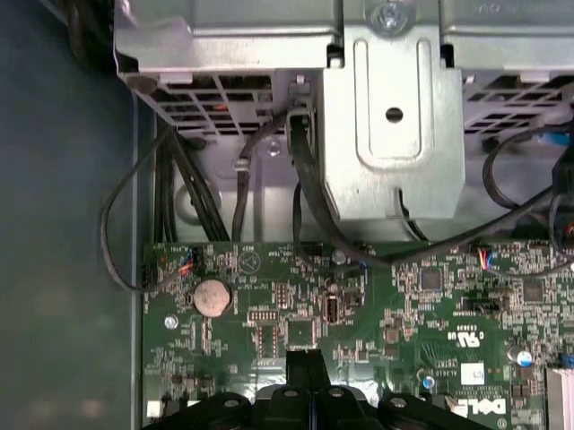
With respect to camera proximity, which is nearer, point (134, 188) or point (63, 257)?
point (63, 257)

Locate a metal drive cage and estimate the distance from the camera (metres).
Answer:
(395, 134), 0.121 metres

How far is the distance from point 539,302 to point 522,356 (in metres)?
0.033

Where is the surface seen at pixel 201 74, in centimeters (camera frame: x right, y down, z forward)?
(-3.1, -5.3, 12.9)

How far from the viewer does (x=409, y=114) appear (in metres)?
0.121

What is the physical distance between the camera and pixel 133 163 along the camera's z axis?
0.192 m

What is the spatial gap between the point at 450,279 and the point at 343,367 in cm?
7.8

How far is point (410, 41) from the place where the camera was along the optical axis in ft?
0.402

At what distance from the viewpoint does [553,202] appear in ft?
0.627

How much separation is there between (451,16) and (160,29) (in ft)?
0.333

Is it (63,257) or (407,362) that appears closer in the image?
(63,257)

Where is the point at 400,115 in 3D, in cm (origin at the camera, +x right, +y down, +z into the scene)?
(4.0, -3.6, 12.2)

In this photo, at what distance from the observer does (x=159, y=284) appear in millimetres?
186

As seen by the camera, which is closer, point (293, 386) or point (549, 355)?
point (293, 386)

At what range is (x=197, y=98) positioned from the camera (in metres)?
0.152

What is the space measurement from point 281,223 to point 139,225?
8.1 centimetres

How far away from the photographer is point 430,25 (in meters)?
0.123

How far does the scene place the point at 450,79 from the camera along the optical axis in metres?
0.122
